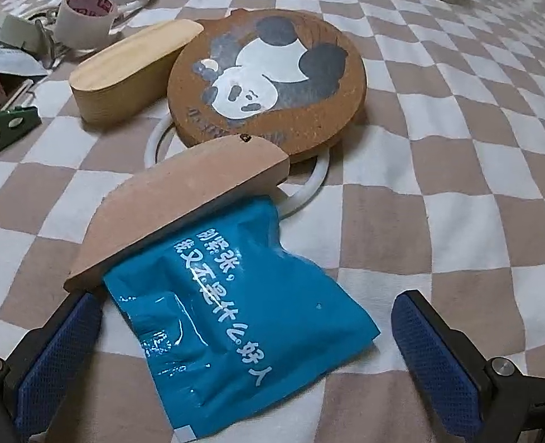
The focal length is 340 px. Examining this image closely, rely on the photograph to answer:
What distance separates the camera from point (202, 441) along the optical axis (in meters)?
0.08

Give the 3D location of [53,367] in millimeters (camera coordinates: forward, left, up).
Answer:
(71, 56, -40)

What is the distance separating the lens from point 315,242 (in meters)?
0.12

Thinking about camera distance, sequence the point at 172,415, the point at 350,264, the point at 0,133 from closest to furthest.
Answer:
the point at 172,415, the point at 350,264, the point at 0,133

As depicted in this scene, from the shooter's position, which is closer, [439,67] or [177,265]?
[177,265]

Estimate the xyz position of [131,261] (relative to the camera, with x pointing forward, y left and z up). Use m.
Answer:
(0.101, 0.044, -0.013)

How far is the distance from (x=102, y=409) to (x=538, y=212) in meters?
0.20

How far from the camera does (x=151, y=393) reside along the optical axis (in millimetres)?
88

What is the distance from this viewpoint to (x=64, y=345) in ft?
0.26

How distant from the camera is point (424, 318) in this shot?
3.54 inches

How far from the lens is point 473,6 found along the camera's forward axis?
313 millimetres

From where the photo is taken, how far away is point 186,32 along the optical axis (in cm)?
16.9

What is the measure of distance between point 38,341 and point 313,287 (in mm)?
80

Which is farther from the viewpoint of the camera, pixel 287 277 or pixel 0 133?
pixel 0 133

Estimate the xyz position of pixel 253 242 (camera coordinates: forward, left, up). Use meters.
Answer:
(0.106, 0.006, -0.006)

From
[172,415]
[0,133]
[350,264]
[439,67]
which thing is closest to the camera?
[172,415]

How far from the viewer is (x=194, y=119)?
0.15 metres

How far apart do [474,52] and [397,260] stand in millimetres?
228

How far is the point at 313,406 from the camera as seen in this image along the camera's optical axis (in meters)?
0.09

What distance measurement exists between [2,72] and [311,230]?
21.0cm

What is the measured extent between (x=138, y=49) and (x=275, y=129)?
9.3 cm

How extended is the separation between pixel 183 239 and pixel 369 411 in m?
0.08

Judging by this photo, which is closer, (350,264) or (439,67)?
(350,264)
